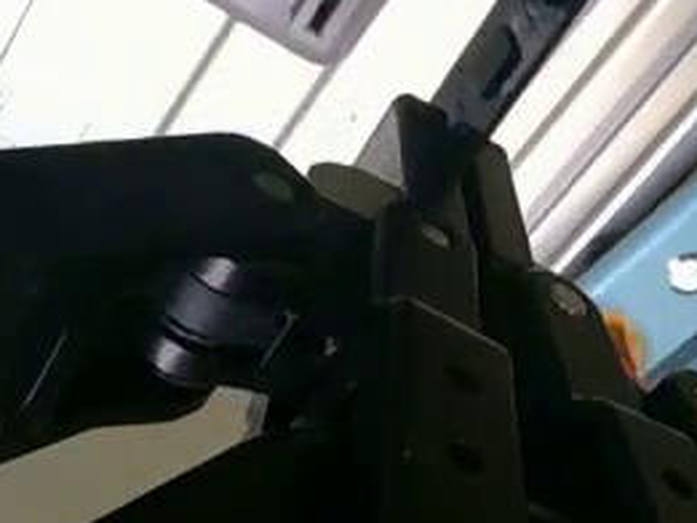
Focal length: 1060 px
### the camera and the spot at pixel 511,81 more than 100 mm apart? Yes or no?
yes

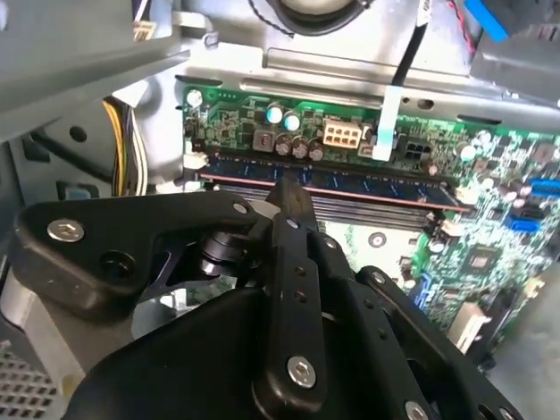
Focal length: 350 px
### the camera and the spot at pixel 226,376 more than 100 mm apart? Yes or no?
no

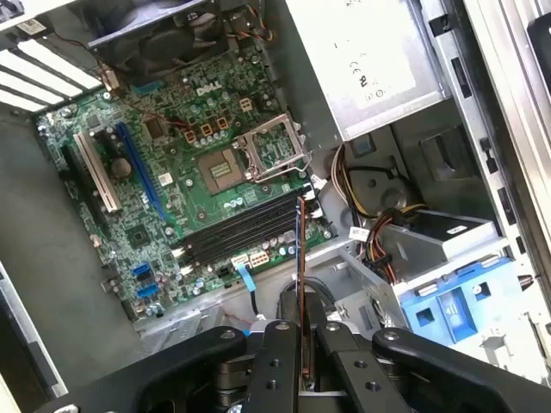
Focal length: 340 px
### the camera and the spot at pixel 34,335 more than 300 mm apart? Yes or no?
no

